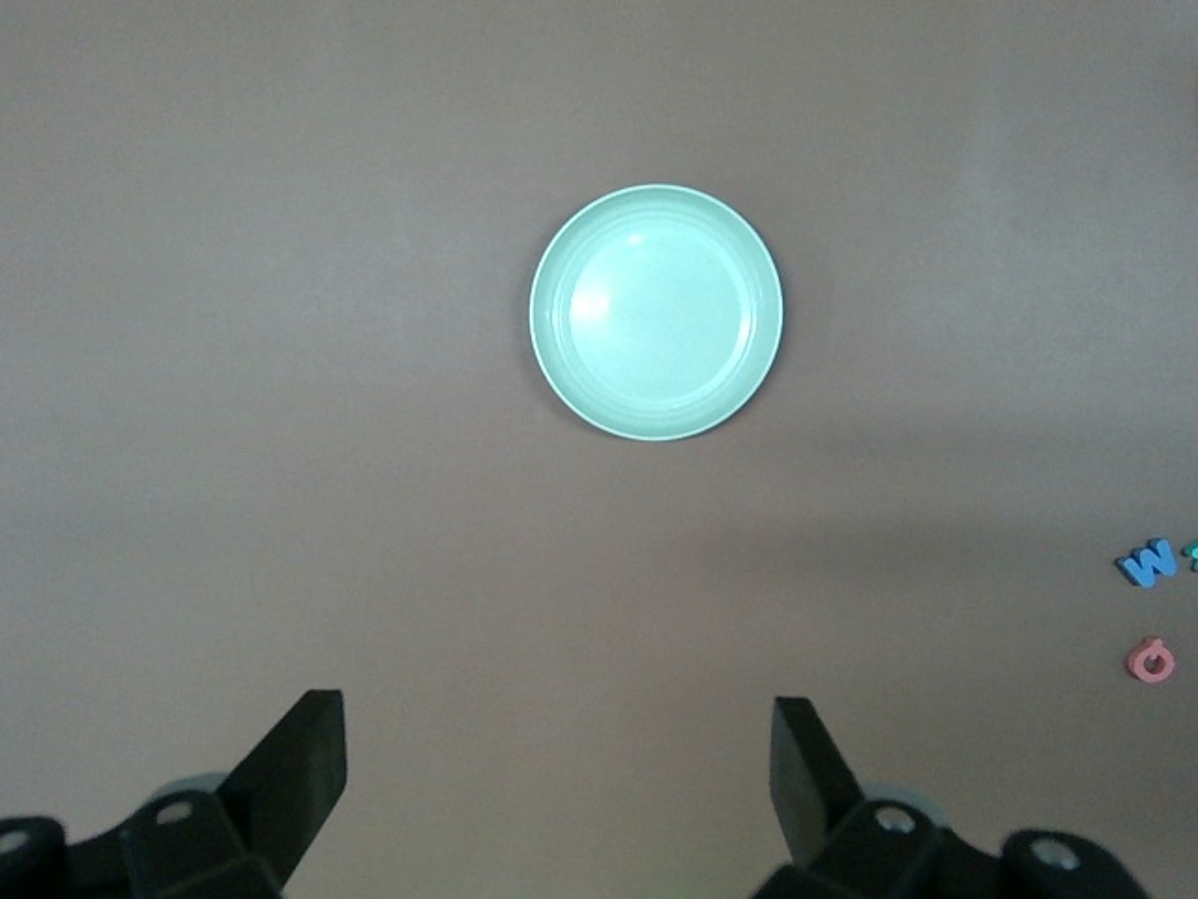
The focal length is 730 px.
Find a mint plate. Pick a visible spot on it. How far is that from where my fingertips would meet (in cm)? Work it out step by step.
Where the fingertips would meet: pixel (559, 732), depth ≈ 16.4 cm
Mint plate: pixel (654, 313), depth ≈ 59.4 cm
Forward = object depth − fingertip depth = 59.4 − 16.4 = 43.0 cm
Right of the fingertips ≈ 5.1 cm
Down from the fingertips ≈ -18.0 cm
Distance = √(forward² + right² + down²) = √(43.0² + 5.1² + (-18.0)²) = 46.9 cm
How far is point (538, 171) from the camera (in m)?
0.586
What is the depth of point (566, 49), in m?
0.572
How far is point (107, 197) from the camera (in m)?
0.605
